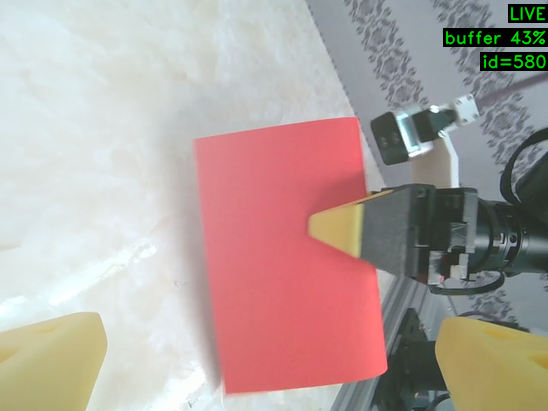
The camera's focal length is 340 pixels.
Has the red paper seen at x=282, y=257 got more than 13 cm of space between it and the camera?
Yes.
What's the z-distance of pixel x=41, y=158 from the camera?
About 20.5 cm.
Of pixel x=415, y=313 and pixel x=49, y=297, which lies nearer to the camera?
Pixel x=49, y=297.
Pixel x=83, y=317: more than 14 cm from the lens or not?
No.
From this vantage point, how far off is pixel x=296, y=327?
About 22.4 cm.
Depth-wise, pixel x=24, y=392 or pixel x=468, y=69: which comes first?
Pixel x=24, y=392.
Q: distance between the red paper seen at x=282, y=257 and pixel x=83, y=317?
About 15.1 cm.
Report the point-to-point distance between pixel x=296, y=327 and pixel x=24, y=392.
About 17.8 cm.
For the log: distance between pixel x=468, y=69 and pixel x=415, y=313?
About 43.3 cm.
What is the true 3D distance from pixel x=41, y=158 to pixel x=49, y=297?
About 8.4 cm.
